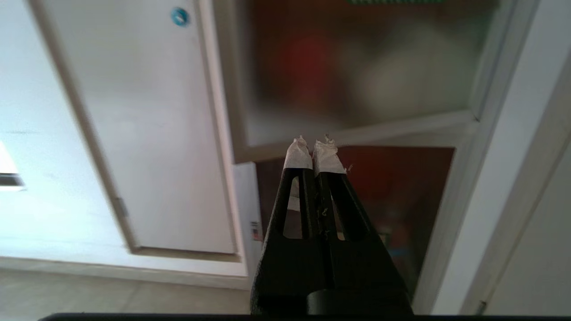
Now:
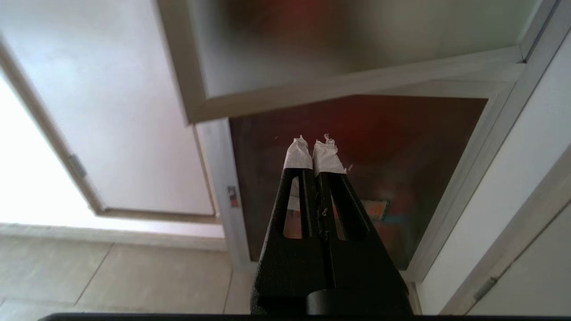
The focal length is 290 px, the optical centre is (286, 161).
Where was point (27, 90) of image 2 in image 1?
[94, 144]
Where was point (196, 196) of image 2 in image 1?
[220, 235]
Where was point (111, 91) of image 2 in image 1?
[159, 145]
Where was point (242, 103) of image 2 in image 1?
[270, 150]
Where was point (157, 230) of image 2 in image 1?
[183, 268]
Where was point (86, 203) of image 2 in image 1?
[123, 242]
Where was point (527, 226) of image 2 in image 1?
[500, 250]
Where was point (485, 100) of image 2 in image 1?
[453, 148]
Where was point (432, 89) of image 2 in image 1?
[411, 140]
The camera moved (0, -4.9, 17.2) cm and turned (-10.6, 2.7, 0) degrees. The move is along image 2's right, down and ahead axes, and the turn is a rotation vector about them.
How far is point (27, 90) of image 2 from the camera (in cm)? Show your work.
In image 1: (94, 144)
Lens distortion: small
Corrected for the turn = (94, 144) rotated by (10.6, -2.7, 0) degrees = (68, 87)
Shift in x = 68 - 27 = 41 px
Pixels from centre = 68 - 286 = -218 px
Depth = (focal length * move right - pixels from centre * move ahead) / shift = (290 * 0 - (-218) * 17.2) / 41 = (0 - (-3749.6)) / 41 = 3749.6 / 41 = 91.5 cm
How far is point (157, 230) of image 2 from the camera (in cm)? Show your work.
In image 1: (183, 268)
Lens distortion: small
Corrected for the turn = (183, 268) rotated by (10.6, -2.7, 0) degrees = (173, 212)
Shift in y = 212 - 230 = -18 px
Pixels from centre = 212 - 161 = 51 px
Depth = (focal length * move down - pixels from centre * move ahead) / shift = (290 * (-4.9) - 51 * 17.2) / (-18) = (-1421 - 877.2) / (-18) = -2298.2 / (-18) = 127.7 cm
